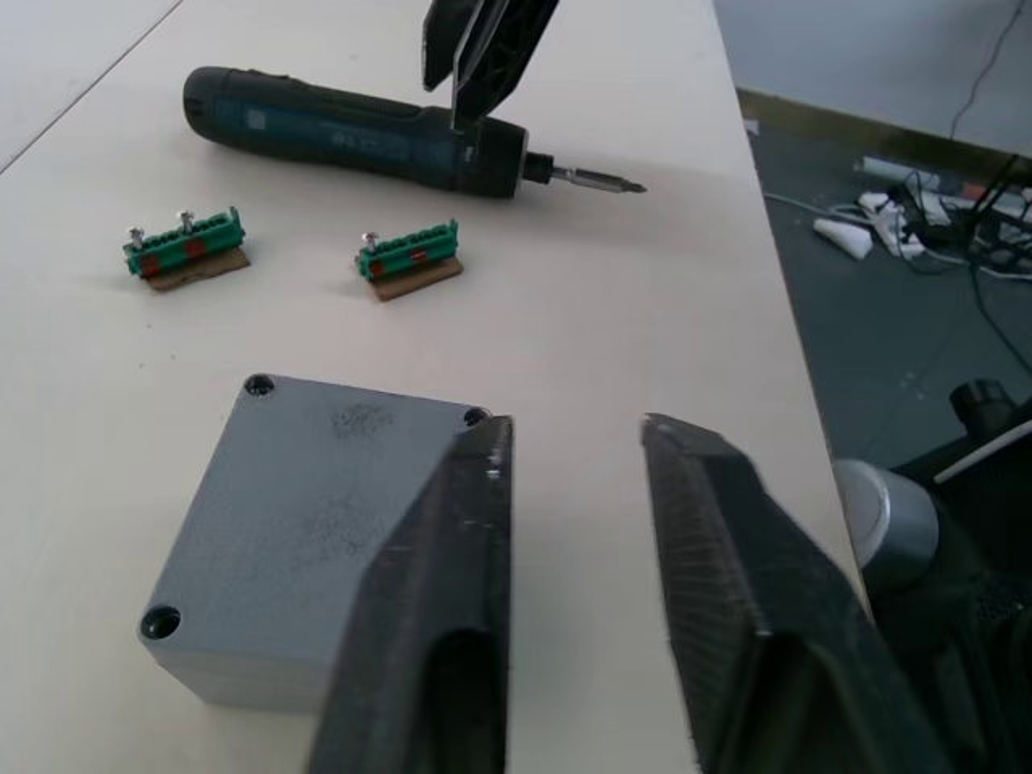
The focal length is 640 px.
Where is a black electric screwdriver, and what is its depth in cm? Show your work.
Location: (252, 112)
Opposite edges: (406, 178), (420, 109)
Size in pixels = √((420 - 406)² + (178 - 109)²) = 70 px
True size ≈ 3.2 cm
Depth = focal length · true size / size in pixels = 640 · 3.2 / 70 = 29.3 cm
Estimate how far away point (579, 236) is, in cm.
32.4
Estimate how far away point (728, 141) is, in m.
0.416
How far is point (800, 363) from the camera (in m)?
0.290
